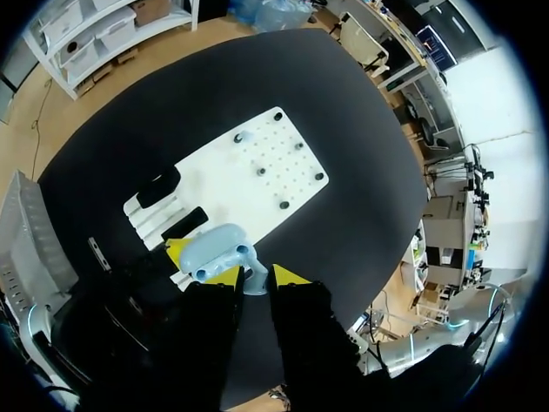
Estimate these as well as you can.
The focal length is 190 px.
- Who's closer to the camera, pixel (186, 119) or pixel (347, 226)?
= pixel (186, 119)
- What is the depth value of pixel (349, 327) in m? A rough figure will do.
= 0.34
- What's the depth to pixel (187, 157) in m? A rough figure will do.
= 0.23
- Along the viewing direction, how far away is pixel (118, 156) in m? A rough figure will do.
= 0.20
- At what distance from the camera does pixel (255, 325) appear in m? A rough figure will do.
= 0.26
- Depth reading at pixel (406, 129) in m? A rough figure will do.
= 1.86
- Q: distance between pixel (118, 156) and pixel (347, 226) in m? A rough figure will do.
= 0.41
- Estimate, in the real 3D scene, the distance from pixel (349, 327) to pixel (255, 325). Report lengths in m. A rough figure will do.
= 0.24
